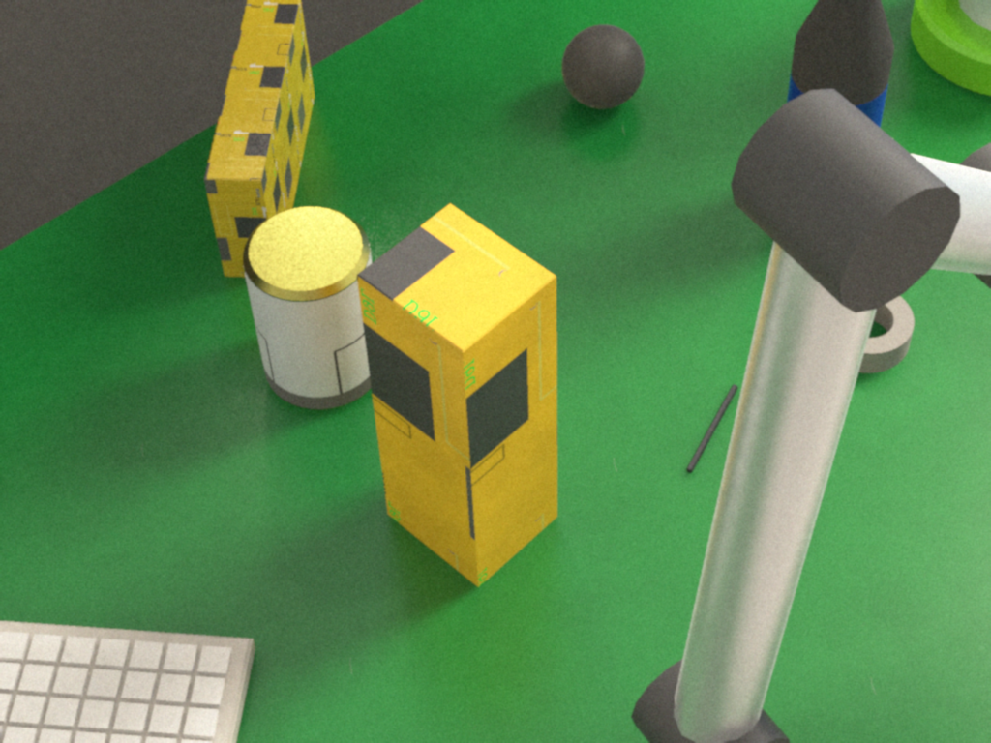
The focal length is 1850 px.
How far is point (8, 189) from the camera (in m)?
1.50
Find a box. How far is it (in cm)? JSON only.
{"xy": [259, 127], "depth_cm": 116.6}
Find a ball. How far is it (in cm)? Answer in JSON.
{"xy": [603, 66], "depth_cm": 125.6}
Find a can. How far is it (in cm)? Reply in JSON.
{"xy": [310, 305], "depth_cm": 105.8}
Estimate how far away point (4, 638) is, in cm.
102.4
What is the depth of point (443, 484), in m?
1.00
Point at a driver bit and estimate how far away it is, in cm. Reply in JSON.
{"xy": [711, 429], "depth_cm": 111.6}
